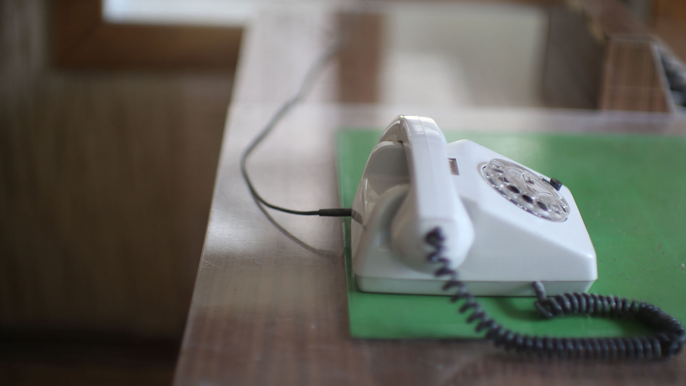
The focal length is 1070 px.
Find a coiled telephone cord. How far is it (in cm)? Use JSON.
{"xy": [568, 306], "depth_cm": 99.7}
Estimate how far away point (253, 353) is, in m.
0.939
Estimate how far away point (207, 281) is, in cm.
103.5
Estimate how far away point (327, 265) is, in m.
1.076
